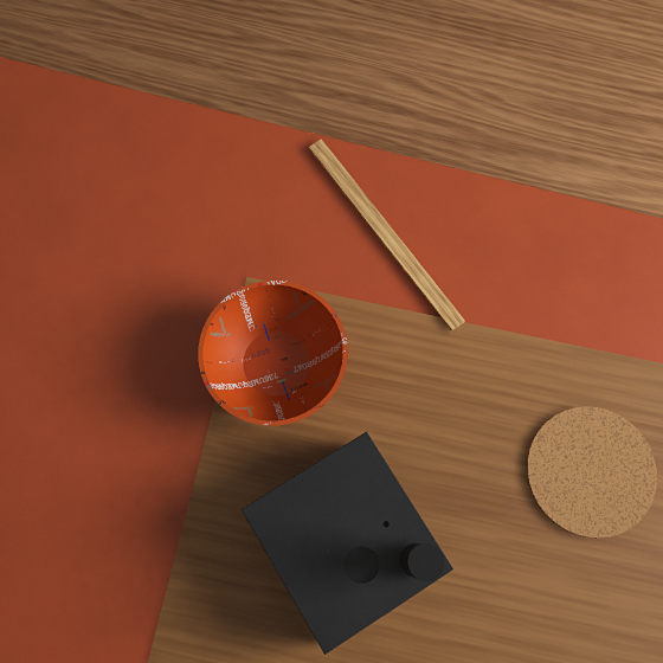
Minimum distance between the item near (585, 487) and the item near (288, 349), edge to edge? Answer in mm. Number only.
152
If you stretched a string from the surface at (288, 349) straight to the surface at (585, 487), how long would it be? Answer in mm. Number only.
242
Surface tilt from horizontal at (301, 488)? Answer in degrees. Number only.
0
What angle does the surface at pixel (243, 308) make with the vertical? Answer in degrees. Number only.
31
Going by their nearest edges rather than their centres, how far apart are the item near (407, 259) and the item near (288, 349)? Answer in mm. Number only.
82
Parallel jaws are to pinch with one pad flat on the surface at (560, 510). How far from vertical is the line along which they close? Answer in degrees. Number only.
0
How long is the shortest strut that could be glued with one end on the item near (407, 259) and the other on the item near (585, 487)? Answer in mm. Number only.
98
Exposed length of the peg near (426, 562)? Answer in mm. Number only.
53
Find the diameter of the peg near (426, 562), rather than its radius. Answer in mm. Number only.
21
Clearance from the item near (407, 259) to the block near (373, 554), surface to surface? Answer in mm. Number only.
110
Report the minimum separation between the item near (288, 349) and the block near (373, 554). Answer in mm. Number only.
31
